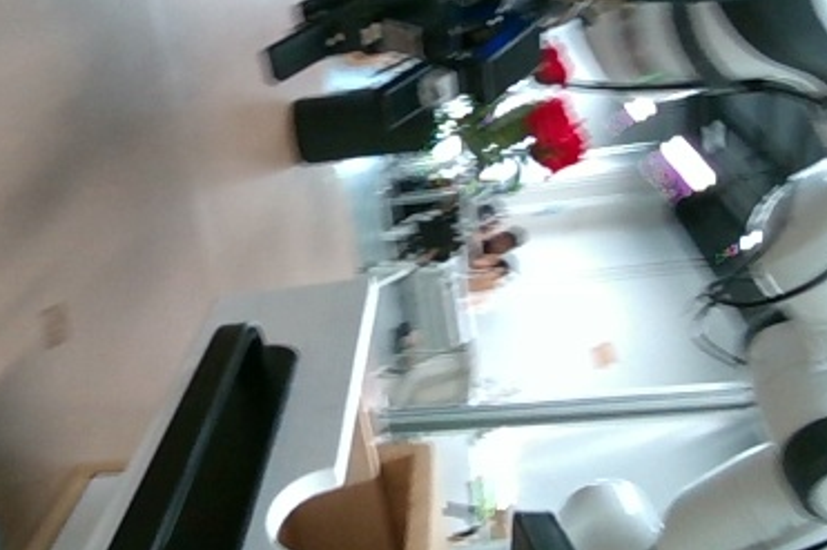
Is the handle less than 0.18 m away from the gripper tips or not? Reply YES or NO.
YES

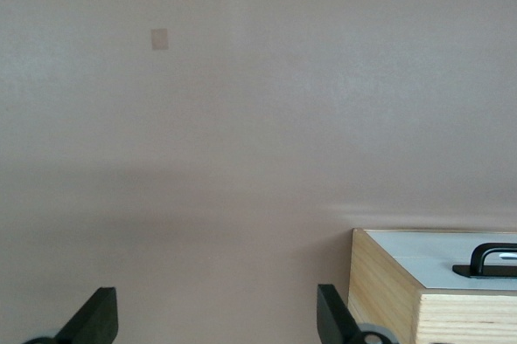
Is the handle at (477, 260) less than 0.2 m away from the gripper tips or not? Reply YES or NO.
NO

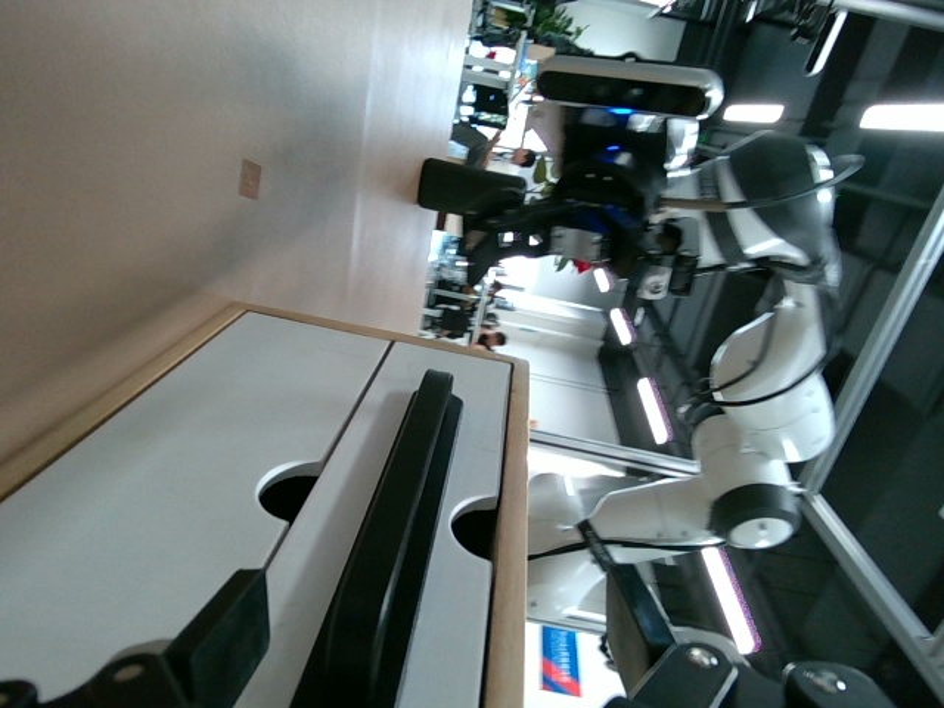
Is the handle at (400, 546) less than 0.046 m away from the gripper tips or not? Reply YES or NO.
YES

